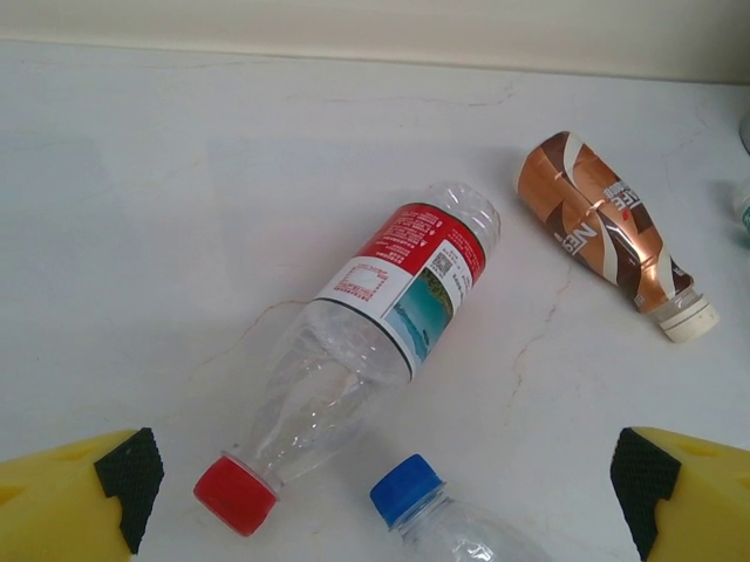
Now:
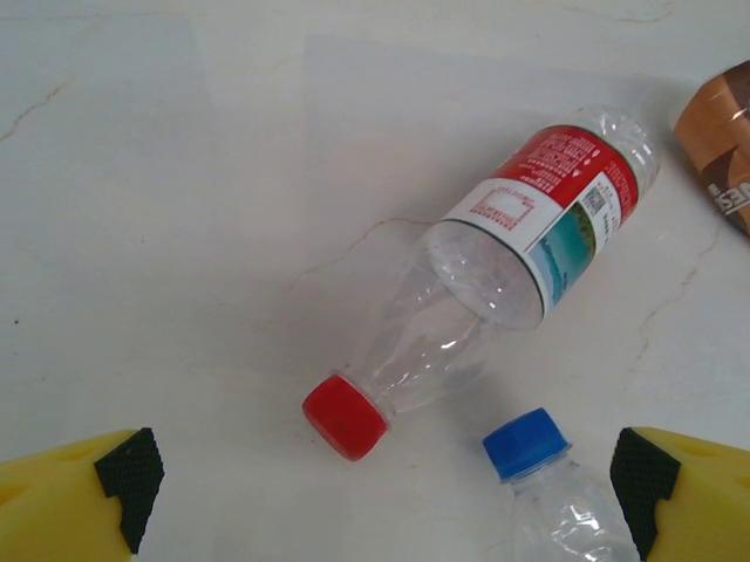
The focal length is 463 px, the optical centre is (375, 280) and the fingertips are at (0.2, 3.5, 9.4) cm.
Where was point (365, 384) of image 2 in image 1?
[251, 460]
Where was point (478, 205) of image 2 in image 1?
[341, 283]
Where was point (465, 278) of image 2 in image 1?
[339, 345]
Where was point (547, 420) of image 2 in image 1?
[422, 464]
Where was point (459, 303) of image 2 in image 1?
[334, 370]
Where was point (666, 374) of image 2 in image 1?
[540, 404]
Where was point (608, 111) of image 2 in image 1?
[451, 187]
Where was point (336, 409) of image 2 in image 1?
[225, 489]
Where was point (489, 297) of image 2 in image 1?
[359, 361]
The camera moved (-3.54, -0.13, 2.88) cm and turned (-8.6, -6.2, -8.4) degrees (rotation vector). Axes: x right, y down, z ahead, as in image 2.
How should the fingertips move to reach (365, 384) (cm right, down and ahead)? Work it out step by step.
Same point in image 1: (251, 460)
Lens distortion: small
Without the rotation = (251, 460) rotated by (8.6, 6.2, 8.4) degrees = (289, 366)
Parallax in x = 289 - 365 = -76 px
Pixels from centre = 289 - 375 = -86 px
Depth = (focal length * move right - pixels from centre * move ahead) / parallax = (463 * (-3.54) - (-86) * 2.88) / (-76) = (-1639.02 - (-247.68)) / (-76) = -1391.34 / (-76) = 18.3 cm
Right of the camera = (x - centre x) * depth / focal length = (365 - 375) * 18.3 / 463 = -0.4 cm
Down from the camera = (y - centre y) * depth / focal length = (384 - 280) * 18.3 / 463 = 4.1 cm
From the fingertips = (right, down, depth) - fingertips = (-0.4, 4.1, 18.3) - (0.2, 3.5, 9.4) = (-0.6, 0.6, 8.9) cm
Would closing now pinch that exact spot? no
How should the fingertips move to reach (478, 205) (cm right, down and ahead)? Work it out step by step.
Same point in image 1: (341, 283)
Lens distortion: small
Without the rotation = (341, 283) rotated by (8.6, 6.2, 8.4) degrees = (396, 212)
Parallax in x = 396 - 478 = -82 px
Pixels from centre = 396 - 375 = 21 px
Depth = (focal length * move right - pixels from centre * move ahead) / parallax = (463 * (-3.54) - 21 * 2.88) / (-82) = (-1639.02 - 60.48) / (-82) = -1699.5 / (-82) = 20.7 cm
Right of the camera = (x - centre x) * depth / focal length = (478 - 375) * 20.7 / 463 = 4.6 cm
Down from the camera = (y - centre y) * depth / focal length = (205 - 280) * 20.7 / 463 = -3.4 cm
From the fingertips = (right, down, depth) - fingertips = (4.6, -3.4, 20.7) - (0.2, 3.5, 9.4) = (4.4, -6.9, 11.3) cm
Would closing now pinch that exact spot? no
